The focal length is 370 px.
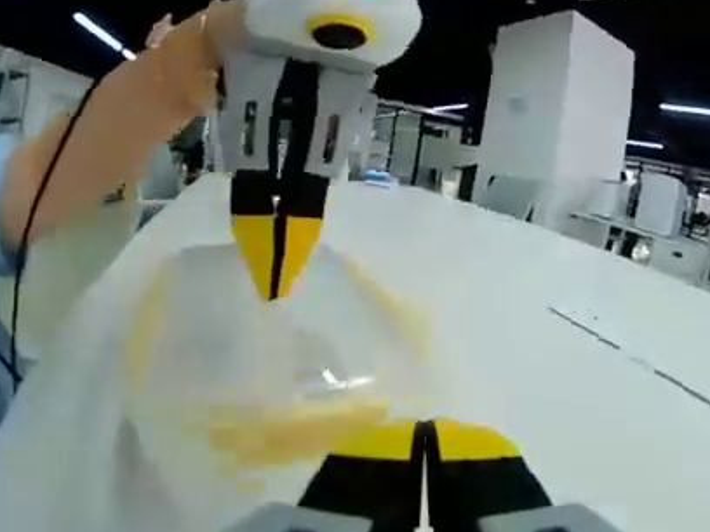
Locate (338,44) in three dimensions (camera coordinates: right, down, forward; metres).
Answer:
(-0.011, -0.091, 0.132)

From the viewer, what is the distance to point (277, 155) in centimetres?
18.1

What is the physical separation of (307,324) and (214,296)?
0.11 metres

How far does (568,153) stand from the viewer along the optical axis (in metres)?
2.52

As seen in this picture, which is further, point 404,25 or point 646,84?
point 646,84

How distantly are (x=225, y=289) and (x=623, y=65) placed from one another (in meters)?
3.91

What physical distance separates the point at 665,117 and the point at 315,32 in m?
5.73

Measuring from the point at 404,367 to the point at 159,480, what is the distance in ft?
0.67

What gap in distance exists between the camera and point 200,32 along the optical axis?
0.600 ft

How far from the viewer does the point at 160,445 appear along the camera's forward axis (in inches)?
6.81

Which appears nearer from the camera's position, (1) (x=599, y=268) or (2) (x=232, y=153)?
(2) (x=232, y=153)

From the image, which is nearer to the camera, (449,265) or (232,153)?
(232,153)

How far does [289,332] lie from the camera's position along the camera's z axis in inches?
12.68

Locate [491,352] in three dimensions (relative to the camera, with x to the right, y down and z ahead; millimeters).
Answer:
(126, 82, 319)

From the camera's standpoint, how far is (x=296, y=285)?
1.414 ft

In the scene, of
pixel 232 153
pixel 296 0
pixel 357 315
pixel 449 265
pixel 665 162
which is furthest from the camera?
pixel 665 162

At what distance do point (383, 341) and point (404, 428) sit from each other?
0.22 m

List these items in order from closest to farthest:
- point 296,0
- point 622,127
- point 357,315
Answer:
point 296,0 → point 357,315 → point 622,127

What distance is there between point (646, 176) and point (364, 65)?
100.15 inches

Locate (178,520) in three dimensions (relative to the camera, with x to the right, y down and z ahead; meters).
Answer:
(-0.092, 0.119, 0.129)

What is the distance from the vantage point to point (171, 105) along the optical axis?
21.3 cm

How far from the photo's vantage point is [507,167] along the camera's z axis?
3.05 meters

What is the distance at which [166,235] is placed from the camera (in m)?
0.57
